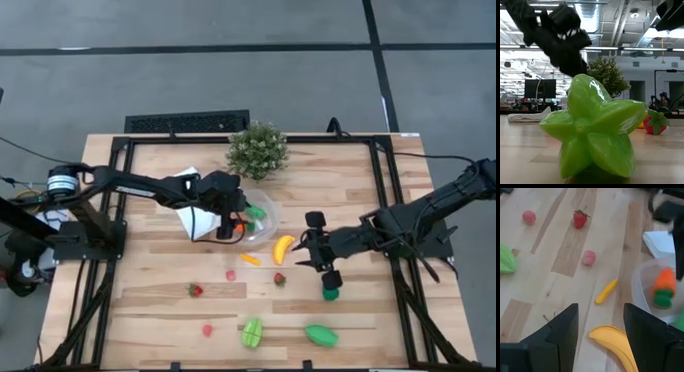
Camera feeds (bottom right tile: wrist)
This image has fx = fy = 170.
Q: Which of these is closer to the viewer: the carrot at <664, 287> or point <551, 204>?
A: the carrot at <664, 287>
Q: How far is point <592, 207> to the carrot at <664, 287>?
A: about 28.0 centimetres
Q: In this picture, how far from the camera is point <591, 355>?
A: about 25.6 centimetres
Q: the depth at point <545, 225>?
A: about 37.4 centimetres
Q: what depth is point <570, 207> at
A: about 42.4 centimetres
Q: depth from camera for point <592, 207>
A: about 44.2 centimetres
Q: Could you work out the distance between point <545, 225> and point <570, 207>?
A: about 9.4 centimetres
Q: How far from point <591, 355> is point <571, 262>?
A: about 17.8 centimetres
